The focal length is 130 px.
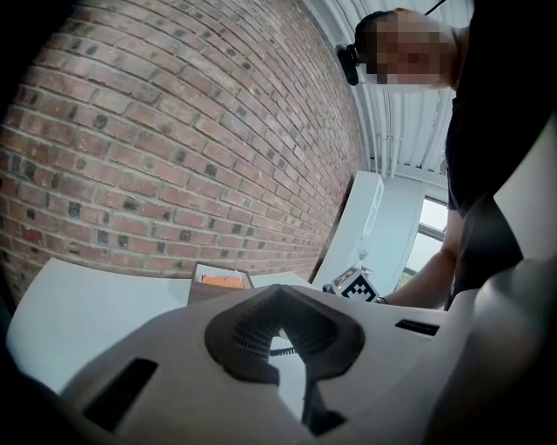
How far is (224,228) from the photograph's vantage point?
49.8cm

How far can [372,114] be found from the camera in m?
1.06

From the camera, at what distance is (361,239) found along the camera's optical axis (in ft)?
4.32

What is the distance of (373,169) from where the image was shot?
83.83 inches

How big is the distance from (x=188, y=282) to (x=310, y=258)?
107.5 centimetres

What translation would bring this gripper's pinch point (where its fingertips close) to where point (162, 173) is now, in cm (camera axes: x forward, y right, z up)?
(18.2, -33.8, 18.6)

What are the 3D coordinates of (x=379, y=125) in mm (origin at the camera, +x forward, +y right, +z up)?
(1160, 1228, 1154)

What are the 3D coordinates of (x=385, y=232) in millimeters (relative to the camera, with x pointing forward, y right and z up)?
(1964, 1904, -227)

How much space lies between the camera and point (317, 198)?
37.79 inches

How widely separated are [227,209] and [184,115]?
34.8 cm

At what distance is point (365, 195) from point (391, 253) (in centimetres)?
148.7

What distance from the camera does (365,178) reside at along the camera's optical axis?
1.26 m

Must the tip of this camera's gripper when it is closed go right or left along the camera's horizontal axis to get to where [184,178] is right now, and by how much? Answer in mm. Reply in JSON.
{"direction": "left", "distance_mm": 293}

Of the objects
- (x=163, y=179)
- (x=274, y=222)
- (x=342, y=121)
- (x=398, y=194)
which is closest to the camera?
(x=163, y=179)

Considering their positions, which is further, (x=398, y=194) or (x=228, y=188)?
(x=398, y=194)

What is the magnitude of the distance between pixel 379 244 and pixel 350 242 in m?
1.30

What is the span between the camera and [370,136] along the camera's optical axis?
141.2cm

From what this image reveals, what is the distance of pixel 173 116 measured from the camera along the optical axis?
0.25m

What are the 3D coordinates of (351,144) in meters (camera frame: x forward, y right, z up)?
(1.171, 0.767, 0.794)

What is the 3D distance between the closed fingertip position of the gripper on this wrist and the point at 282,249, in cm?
74.1

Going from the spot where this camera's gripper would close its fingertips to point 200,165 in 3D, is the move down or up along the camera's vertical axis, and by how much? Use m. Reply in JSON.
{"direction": "up", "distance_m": 0.226}

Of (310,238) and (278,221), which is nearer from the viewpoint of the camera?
(278,221)

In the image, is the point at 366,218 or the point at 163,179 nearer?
the point at 163,179

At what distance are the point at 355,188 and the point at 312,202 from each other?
751mm

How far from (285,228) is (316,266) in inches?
37.07

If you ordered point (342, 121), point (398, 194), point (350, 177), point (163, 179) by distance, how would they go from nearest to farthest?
1. point (163, 179)
2. point (342, 121)
3. point (350, 177)
4. point (398, 194)

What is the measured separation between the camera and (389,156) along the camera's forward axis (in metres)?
1.60
